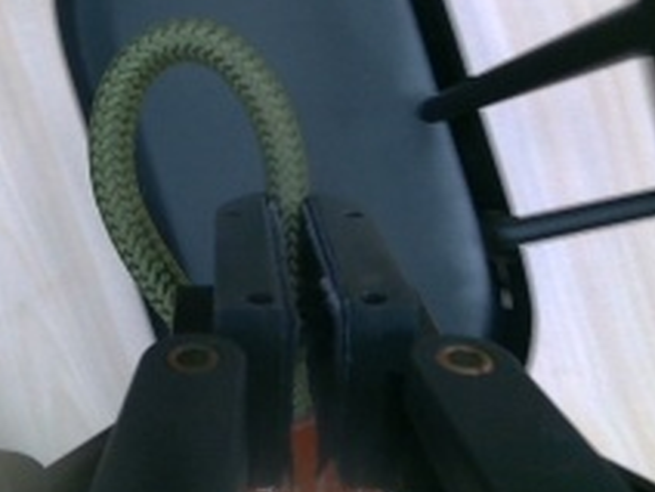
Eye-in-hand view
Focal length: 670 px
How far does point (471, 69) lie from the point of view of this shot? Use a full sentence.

Along the camera's viewing axis, point (471, 69) is 280 millimetres out.

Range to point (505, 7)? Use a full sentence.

The camera sees point (505, 7) at a depth of 306 millimetres.

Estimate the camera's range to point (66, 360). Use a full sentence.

The depth of point (66, 360) is 297 millimetres.

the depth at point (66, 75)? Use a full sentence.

The picture puts point (66, 75) at a depth of 284 millimetres.

